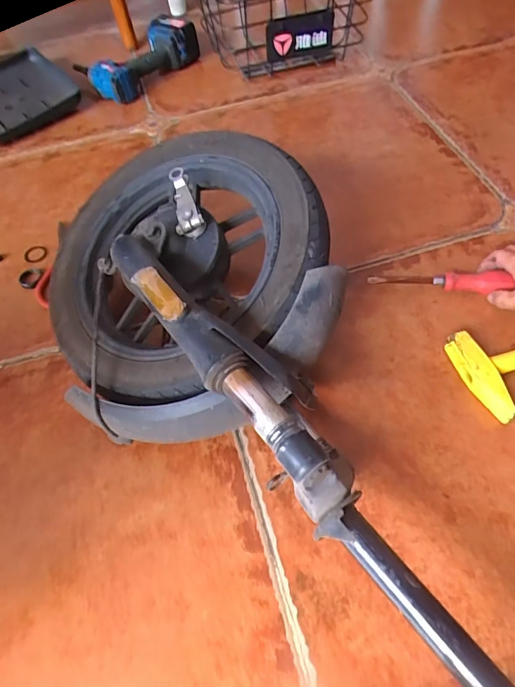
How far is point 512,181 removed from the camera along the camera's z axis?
0.697 metres

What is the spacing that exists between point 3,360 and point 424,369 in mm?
550

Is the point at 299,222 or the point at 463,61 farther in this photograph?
the point at 463,61

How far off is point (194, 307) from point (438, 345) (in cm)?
32.7

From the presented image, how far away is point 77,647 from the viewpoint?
412 millimetres

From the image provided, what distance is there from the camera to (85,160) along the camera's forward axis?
83.0 centimetres

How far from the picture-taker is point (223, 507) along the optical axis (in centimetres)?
47.6

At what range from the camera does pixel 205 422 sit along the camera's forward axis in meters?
0.429

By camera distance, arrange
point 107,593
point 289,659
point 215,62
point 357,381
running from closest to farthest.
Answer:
point 289,659 < point 107,593 < point 357,381 < point 215,62

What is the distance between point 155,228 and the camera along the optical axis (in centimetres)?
48.2

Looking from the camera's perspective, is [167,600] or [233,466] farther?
[233,466]

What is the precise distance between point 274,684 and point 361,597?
4.18 inches

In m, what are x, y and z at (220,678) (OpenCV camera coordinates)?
(-0.033, 0.297, 0.392)

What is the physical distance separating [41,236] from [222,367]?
0.491m

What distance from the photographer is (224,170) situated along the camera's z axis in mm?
539

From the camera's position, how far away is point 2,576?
0.450 meters

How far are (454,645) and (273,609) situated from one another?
0.552 ft

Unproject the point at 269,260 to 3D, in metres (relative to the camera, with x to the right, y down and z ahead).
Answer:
(0.013, -0.089, 0.470)

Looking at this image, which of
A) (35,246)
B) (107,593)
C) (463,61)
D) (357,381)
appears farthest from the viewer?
(463,61)

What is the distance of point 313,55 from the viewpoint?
0.877 metres

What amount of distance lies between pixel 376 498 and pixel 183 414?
0.730 feet

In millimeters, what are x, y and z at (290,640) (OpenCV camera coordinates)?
(30, 274, 407)

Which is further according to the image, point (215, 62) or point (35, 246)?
point (215, 62)
